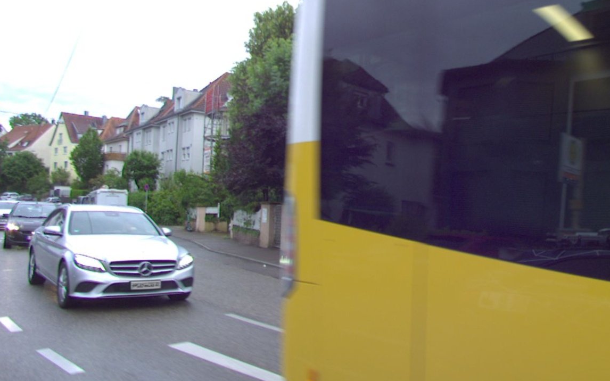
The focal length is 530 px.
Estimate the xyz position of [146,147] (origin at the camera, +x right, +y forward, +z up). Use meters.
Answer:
(-18.49, 65.57, 4.96)

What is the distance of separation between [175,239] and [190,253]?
328 millimetres

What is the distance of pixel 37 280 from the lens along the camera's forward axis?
1004 centimetres

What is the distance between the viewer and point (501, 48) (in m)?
4.02

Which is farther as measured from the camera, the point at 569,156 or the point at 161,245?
the point at 161,245

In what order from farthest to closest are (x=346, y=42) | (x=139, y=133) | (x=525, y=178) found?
(x=139, y=133)
(x=346, y=42)
(x=525, y=178)

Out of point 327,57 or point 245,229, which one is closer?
point 327,57

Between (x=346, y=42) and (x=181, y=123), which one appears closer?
(x=346, y=42)

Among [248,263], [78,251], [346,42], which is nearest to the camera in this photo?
[346,42]

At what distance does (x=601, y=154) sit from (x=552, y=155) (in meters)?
0.24

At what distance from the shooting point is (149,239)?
820cm

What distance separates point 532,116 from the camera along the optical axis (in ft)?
7.36

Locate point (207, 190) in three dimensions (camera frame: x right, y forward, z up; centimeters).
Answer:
(-605, 3457, 4)

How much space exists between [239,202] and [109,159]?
6002 cm

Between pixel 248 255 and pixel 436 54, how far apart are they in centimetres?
1521

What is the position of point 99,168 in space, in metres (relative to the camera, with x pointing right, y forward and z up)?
(-29.56, 81.57, 3.18)

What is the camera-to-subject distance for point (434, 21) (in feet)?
7.62

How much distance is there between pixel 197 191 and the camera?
34882 mm

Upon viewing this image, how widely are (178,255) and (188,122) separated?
47307 mm

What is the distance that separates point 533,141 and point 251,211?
72.6ft

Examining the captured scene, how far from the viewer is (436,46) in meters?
2.40

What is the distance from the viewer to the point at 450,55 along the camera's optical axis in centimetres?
241

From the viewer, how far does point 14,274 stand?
10.8 meters
